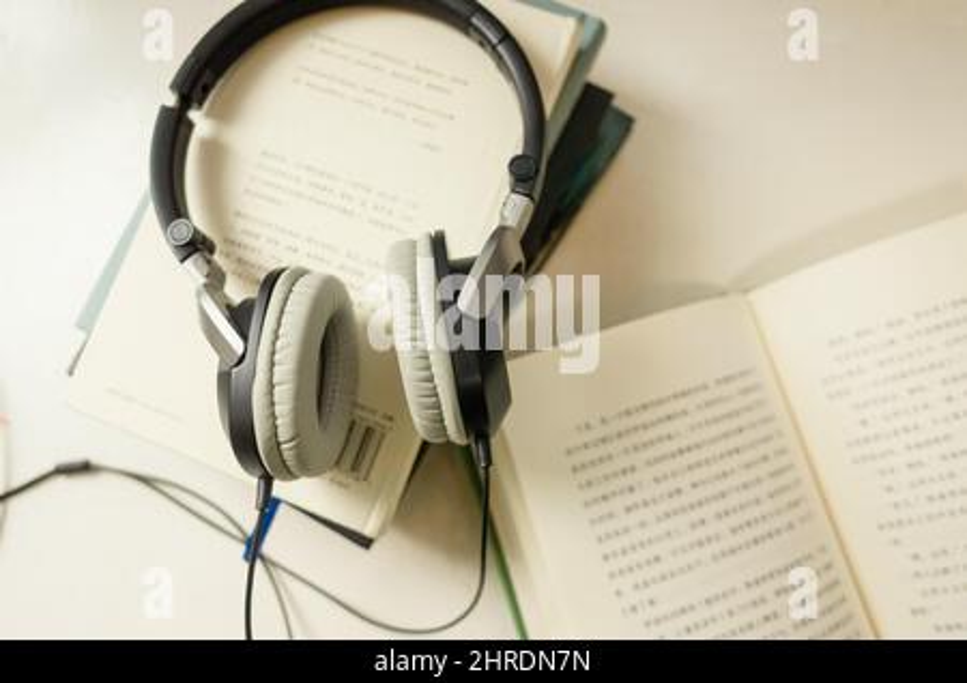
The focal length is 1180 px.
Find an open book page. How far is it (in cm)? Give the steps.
Position in the image: (667, 492)
Edge pixels: (512, 364), (869, 634)
Apparent size = sqrt((869 - 512)**2 + (634 - 364)**2) = 448 px
Actual size ~ 16.8 cm
Distance from the camera = focal length * actual size / apparent size = 1180 * 16.8 / 448 = 44.2 cm
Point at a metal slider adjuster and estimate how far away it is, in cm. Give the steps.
Position in the image: (209, 295)
Edge pixels: (181, 220), (235, 364)
Apparent size = sqrt((235 - 181)**2 + (364 - 220)**2) = 154 px
Actual size ~ 5.2 cm
Distance from the camera = focal length * actual size / apparent size = 1180 * 5.2 / 154 = 39.8 cm
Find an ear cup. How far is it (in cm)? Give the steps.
Position in the image: (306, 374)
Edge pixels: (297, 477), (312, 273)
Apparent size = sqrt((312 - 297)**2 + (477 - 273)**2) = 205 px
Actual size ~ 6.7 cm
Distance from the camera = focal length * actual size / apparent size = 1180 * 6.7 / 205 = 38.6 cm
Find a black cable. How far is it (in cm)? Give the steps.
Position in the image: (220, 512)
Edge pixels: (93, 464), (293, 630)
Apparent size = sqrt((293 - 93)**2 + (630 - 464)**2) = 260 px
Actual size ~ 10.2 cm
Distance from the camera = focal length * actual size / apparent size = 1180 * 10.2 / 260 = 46.3 cm
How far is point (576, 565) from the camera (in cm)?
43.6
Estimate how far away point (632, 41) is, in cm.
50.9
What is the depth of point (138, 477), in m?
0.466
